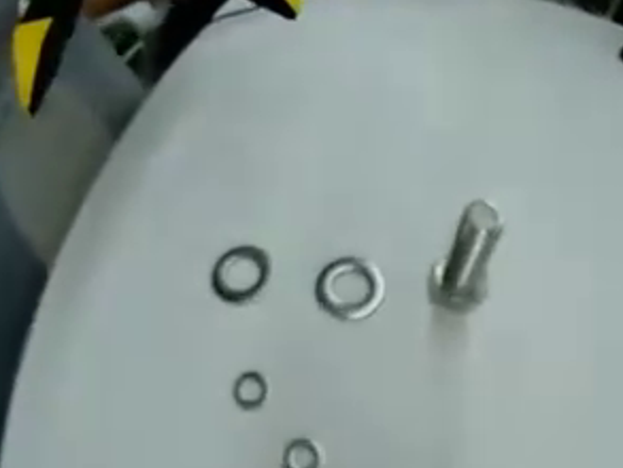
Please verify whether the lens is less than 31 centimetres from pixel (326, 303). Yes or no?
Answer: Yes
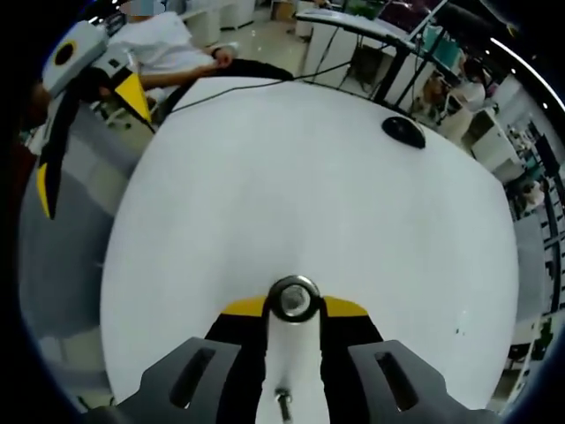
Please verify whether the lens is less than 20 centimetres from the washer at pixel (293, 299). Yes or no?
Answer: Yes
